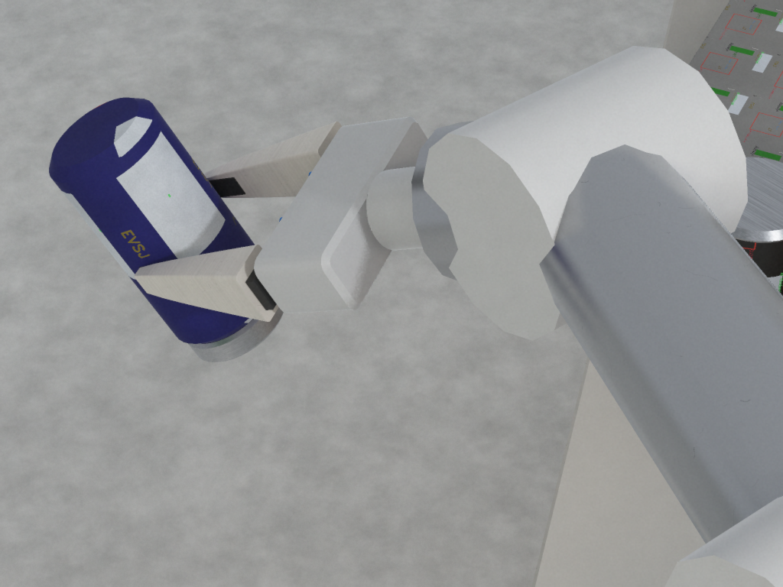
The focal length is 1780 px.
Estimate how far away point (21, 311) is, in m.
2.445
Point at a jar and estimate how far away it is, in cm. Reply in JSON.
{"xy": [154, 212], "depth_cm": 93.6}
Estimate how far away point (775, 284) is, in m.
1.009
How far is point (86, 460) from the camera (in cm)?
223.9
